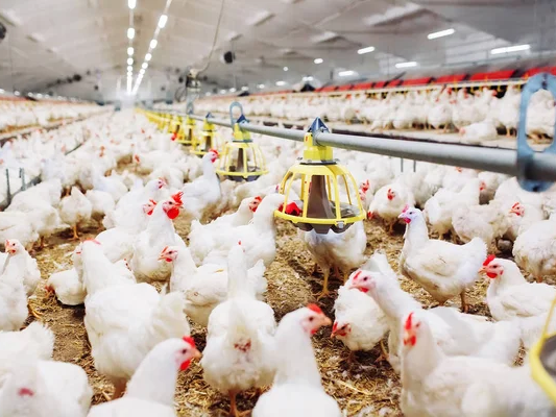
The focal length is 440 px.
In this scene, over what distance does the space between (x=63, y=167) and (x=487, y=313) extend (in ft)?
20.6

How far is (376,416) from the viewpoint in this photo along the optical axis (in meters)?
2.24

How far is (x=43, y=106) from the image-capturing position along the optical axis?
16085mm

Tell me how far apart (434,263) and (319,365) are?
1.03 meters

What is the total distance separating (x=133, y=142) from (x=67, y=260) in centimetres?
671

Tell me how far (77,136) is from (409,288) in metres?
11.6

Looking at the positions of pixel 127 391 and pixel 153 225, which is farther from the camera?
pixel 153 225

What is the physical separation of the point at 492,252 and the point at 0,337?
13.6ft

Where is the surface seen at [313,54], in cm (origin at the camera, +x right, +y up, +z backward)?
(174, 755, -2167)

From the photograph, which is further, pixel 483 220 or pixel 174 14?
pixel 174 14

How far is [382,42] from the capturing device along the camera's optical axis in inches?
661

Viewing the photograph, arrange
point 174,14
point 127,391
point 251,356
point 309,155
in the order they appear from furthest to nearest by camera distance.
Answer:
point 174,14, point 309,155, point 251,356, point 127,391

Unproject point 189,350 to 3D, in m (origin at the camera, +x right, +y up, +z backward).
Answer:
(-0.35, -0.57, -1.76)

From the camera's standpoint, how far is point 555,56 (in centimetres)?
902

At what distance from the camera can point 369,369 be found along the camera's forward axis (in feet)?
8.66

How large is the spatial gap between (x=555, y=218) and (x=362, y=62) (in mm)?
19738

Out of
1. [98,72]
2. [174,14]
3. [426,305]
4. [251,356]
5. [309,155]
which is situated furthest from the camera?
[98,72]

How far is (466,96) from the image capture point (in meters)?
8.15

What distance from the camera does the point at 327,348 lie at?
2.83 metres

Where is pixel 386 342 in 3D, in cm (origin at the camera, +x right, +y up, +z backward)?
(72, -89, -293)

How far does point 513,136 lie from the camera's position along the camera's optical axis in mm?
5325

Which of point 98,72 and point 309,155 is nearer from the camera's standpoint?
point 309,155

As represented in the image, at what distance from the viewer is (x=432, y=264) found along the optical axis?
297 centimetres
